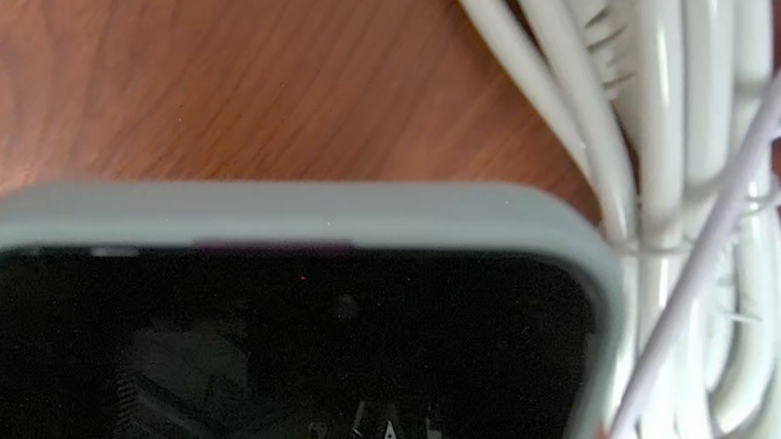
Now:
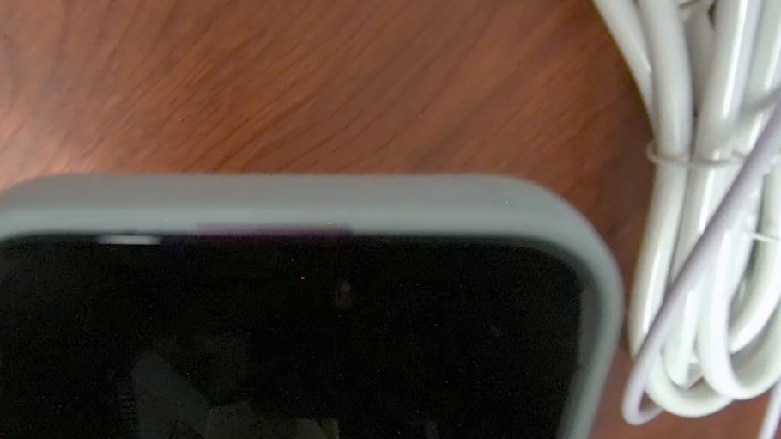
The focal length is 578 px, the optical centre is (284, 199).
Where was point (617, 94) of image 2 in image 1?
[563, 169]
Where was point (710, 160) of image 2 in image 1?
[658, 248]
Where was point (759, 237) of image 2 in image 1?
[736, 317]
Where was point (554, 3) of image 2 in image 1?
[482, 83]
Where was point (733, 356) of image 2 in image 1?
out of view
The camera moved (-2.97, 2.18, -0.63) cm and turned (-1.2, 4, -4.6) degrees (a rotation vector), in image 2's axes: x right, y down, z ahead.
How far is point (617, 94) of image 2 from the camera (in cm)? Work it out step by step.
Match in image 1: (563, 169)
Lens distortion: small
Corrected for the turn = (563, 169) rotated by (1.2, -4, 4.6) degrees = (517, 178)
Parallax in x = 517 − 617 = -100 px
Pixels from centre = 517 − 284 = 233 px
Depth = (focal length × move right − pixels from centre × move ahead) / parallax = (578 × (-2.97) − 233 × (-0.63)) / (-100) = (-1716.66 − (-146.79)) / (-100) = -1569.87 / (-100) = 15.7 cm
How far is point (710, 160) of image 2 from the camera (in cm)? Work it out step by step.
Match in image 1: (658, 248)
Lens distortion: small
Corrected for the turn = (658, 248) rotated by (1.2, -4, 4.6) degrees = (598, 261)
Parallax in x = 598 − 710 = -112 px
Pixels from centre = 598 − 284 = 314 px
Depth = (focal length × move right − pixels from centre × move ahead) / parallax = (578 × (-2.97) − 314 × (-0.63)) / (-112) = (-1716.66 − (-197.82)) / (-112) = -1518.84 / (-112) = 13.6 cm
